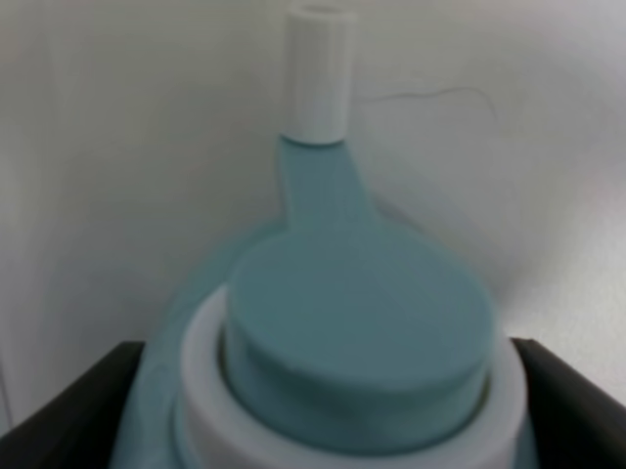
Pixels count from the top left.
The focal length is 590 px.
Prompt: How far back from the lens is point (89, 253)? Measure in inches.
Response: That's 5.4 in.

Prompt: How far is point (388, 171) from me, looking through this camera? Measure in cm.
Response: 12.4 cm or so.

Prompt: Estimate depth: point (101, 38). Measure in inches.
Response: It's roughly 4.9 in from the lens.

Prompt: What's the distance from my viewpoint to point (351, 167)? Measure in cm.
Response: Roughly 12.5 cm from the viewpoint.

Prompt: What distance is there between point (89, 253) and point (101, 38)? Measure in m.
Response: Best guess: 0.047 m.

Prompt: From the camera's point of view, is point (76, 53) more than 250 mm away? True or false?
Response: False.

